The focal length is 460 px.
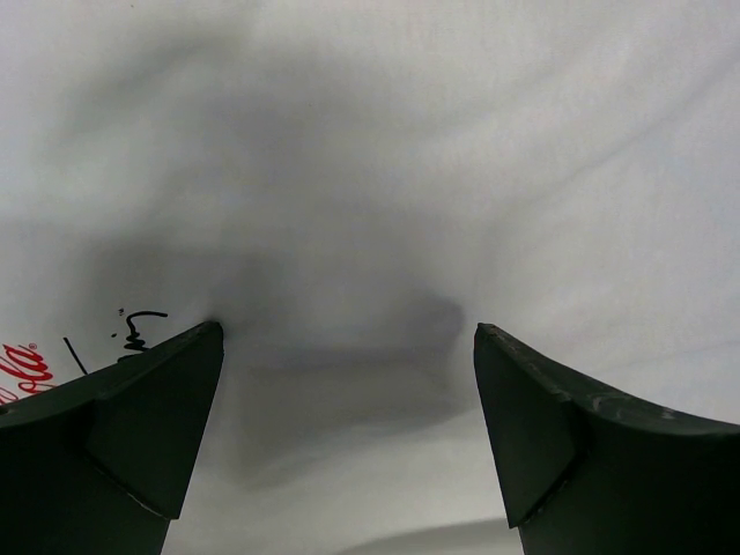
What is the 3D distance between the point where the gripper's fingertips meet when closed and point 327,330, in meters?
0.008

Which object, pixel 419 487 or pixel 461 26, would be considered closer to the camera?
pixel 461 26

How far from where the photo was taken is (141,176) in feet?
0.415

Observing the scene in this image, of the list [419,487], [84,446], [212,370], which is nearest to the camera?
[84,446]

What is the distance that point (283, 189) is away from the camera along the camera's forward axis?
0.439 ft

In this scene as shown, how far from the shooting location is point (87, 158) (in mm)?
123

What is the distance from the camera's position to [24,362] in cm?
14.2

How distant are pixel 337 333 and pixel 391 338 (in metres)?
0.019

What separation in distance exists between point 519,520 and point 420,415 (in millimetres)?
73

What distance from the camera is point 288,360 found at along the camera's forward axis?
0.157 metres

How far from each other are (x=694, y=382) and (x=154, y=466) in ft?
0.684

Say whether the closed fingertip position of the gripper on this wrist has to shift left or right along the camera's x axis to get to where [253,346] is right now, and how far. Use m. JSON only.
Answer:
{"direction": "left", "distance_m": 0.031}

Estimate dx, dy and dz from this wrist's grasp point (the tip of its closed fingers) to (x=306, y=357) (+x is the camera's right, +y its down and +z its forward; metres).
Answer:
(-0.013, 0.010, 0.008)

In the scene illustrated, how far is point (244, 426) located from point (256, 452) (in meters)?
0.014

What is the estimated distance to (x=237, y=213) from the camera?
0.441 feet

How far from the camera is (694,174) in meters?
0.152

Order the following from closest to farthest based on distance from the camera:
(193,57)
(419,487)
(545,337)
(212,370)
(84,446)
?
1. (84,446)
2. (193,57)
3. (212,370)
4. (545,337)
5. (419,487)

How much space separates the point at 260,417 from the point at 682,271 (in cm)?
16.5

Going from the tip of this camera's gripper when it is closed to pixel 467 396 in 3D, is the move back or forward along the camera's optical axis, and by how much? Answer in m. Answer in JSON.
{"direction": "forward", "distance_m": 0.026}

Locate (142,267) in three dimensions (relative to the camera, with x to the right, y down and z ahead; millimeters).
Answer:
(-66, -4, 136)

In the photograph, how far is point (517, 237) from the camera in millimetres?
151

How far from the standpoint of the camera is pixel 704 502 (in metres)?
0.053

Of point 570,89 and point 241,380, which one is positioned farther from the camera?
point 241,380

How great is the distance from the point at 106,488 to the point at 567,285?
14.9 centimetres

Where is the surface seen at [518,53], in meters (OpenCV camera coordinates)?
(0.045, -0.065, 0.128)

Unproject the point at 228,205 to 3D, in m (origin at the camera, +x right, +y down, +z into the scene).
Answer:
(-0.039, -0.022, 0.133)

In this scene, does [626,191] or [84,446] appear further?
[626,191]
